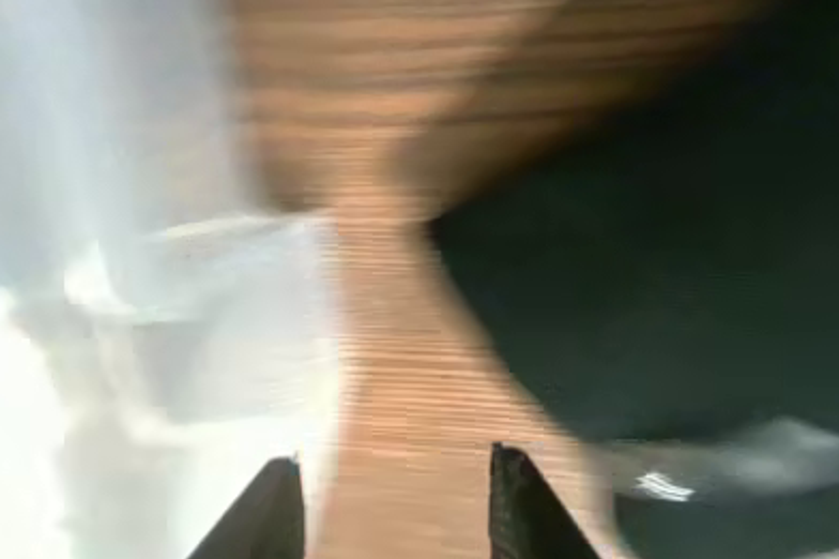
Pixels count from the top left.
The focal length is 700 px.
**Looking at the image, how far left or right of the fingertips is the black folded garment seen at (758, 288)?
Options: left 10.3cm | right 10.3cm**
right 10.3cm

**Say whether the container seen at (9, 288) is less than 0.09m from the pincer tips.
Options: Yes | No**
No

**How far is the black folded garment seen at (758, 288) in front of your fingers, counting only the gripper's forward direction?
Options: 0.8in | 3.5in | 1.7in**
3.5in

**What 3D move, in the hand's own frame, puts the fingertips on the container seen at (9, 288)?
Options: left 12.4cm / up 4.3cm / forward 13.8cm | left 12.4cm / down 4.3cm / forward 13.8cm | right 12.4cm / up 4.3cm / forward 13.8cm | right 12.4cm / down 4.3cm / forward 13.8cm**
left 12.4cm / down 4.3cm / forward 13.8cm

